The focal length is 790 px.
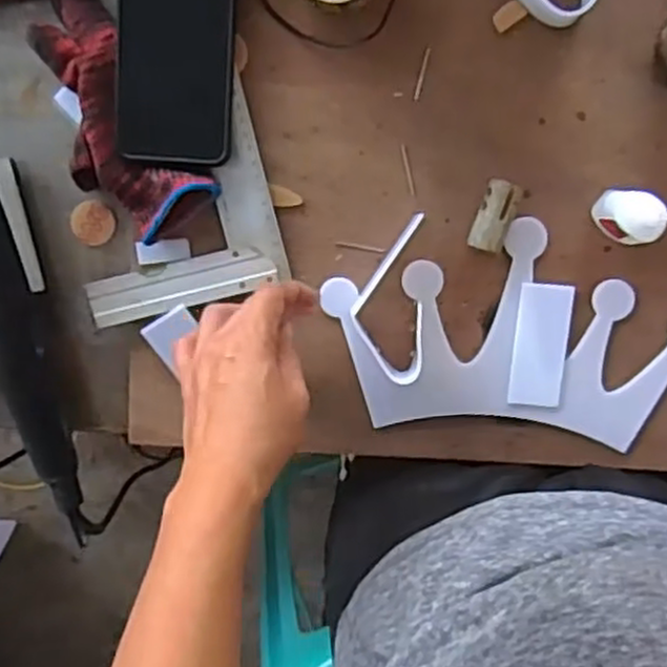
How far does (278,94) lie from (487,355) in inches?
9.72

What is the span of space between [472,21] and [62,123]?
0.309 m

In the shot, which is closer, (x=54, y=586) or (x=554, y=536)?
(x=554, y=536)

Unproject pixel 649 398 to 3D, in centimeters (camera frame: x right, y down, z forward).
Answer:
(23.9, 4.9, 59.2)

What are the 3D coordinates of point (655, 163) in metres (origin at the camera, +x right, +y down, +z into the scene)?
(0.234, -0.123, 0.570)

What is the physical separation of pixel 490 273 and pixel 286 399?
0.197m

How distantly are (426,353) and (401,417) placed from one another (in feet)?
0.174

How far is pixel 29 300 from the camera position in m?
0.581

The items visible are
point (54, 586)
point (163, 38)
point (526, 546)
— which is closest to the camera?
point (526, 546)

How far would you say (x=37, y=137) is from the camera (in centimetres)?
61.4

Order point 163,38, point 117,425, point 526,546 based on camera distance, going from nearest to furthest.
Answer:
point 526,546 → point 163,38 → point 117,425

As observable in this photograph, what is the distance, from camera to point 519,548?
0.478 m

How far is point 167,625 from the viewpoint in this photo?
0.410 metres

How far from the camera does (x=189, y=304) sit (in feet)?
1.941

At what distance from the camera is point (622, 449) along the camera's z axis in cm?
59.7

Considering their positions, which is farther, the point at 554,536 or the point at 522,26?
the point at 522,26

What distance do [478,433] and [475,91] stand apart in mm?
255

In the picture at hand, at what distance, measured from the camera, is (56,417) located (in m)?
0.616

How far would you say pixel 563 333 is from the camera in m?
0.588

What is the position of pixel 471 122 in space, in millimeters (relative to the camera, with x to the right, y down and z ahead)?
(100, -153, 574)

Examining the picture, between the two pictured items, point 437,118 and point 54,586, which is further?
point 54,586

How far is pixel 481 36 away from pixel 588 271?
188mm

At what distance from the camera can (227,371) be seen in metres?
0.482
